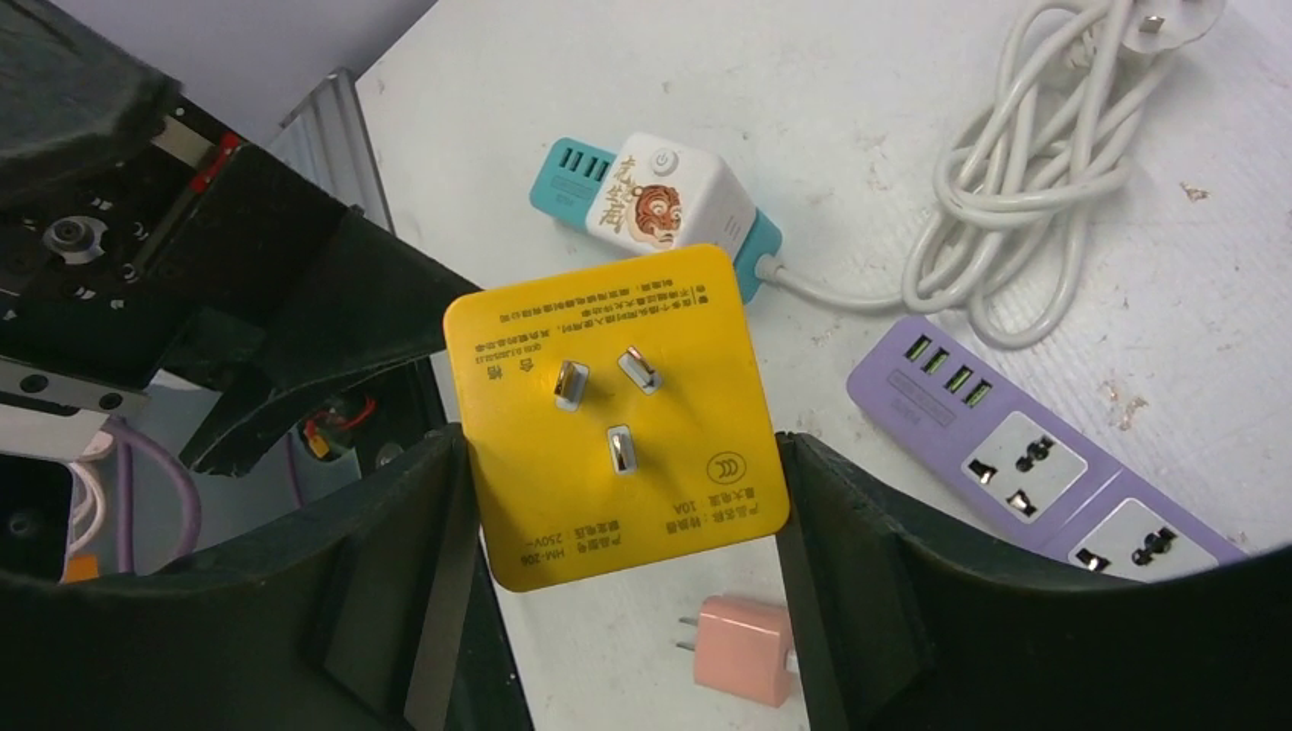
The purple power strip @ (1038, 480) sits 262 millimetres from the camera.
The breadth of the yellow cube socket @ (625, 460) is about 58 millimetres.
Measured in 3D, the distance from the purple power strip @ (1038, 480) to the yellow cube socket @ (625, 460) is 214 millimetres.
